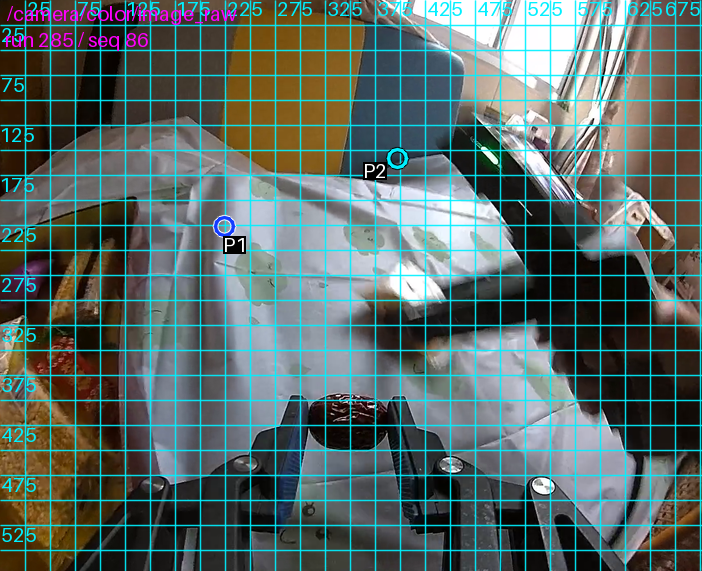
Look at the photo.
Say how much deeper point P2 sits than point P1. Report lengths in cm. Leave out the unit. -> 66.8
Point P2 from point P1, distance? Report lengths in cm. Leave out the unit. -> 80.2
